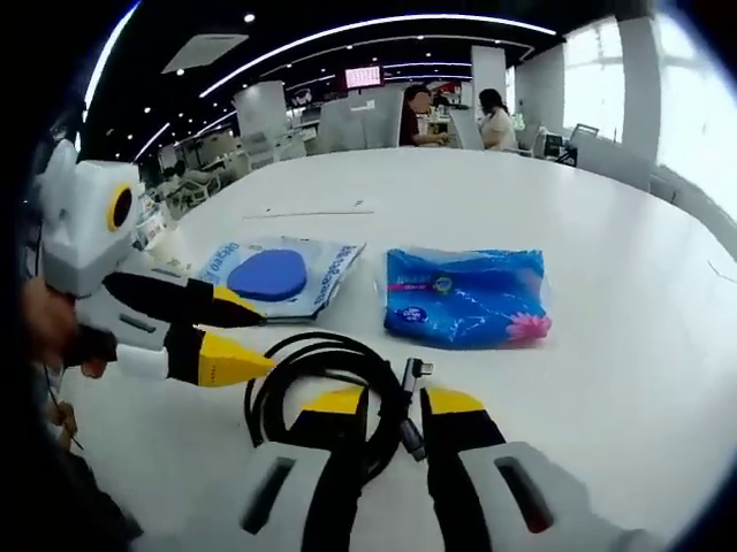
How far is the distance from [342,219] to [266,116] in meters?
5.415

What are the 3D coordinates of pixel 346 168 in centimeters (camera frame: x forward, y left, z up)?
(66.6, 12.6, 33.8)

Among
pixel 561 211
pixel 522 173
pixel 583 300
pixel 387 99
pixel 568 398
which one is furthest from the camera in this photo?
pixel 387 99

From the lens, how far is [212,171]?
2.829 m

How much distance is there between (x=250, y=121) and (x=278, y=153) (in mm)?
2669

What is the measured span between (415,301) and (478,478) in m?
0.154

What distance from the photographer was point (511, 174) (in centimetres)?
54.6

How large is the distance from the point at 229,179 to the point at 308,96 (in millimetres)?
1819

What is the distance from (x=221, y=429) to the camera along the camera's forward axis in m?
0.135

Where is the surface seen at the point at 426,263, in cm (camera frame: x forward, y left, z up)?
(19.8, -3.2, 1.4)

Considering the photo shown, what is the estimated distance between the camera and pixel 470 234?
0.313m

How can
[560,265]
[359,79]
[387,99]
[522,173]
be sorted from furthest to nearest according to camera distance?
1. [359,79]
2. [387,99]
3. [522,173]
4. [560,265]

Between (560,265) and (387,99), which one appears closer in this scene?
(560,265)

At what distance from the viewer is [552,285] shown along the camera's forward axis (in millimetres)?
224

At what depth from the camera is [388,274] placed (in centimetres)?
20.9

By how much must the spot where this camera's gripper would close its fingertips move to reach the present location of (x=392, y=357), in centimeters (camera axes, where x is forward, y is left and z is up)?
(5.7, 0.8, -0.4)

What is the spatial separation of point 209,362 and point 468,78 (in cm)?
596.4

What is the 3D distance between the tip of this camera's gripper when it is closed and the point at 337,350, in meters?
0.070

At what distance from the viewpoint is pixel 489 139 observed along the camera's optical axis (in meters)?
1.751

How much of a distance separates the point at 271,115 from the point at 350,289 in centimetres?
558.4

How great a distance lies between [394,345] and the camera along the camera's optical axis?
0.632ft

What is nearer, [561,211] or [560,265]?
[560,265]

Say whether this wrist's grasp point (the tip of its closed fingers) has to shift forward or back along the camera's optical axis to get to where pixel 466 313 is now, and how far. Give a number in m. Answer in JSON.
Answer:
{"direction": "forward", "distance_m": 0.054}

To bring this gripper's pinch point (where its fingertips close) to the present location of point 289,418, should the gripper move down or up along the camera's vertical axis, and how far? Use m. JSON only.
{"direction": "down", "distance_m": 0.043}

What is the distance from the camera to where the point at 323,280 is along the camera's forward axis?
0.254 meters

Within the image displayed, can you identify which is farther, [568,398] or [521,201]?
[521,201]

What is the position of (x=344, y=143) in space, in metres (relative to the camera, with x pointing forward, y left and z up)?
(0.994, 0.202, 0.645)
